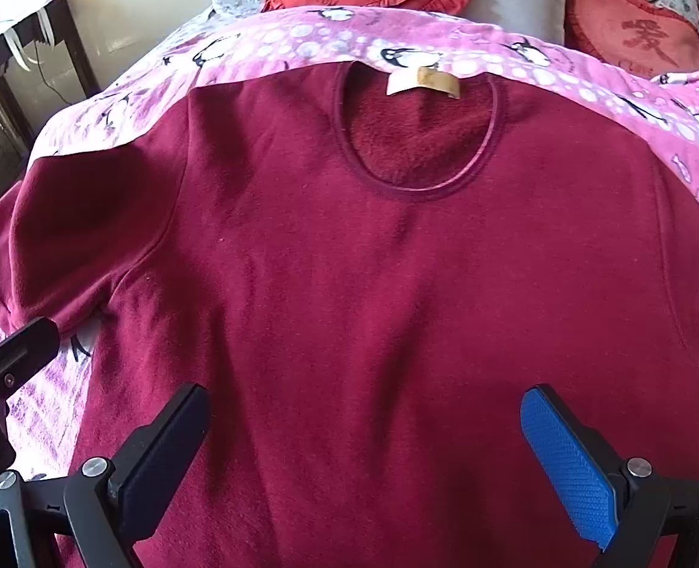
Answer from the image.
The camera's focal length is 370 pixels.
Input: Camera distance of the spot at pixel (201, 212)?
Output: approximately 223 mm
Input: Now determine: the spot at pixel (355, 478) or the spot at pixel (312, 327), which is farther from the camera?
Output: the spot at pixel (312, 327)
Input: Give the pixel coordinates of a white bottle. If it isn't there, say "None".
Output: None
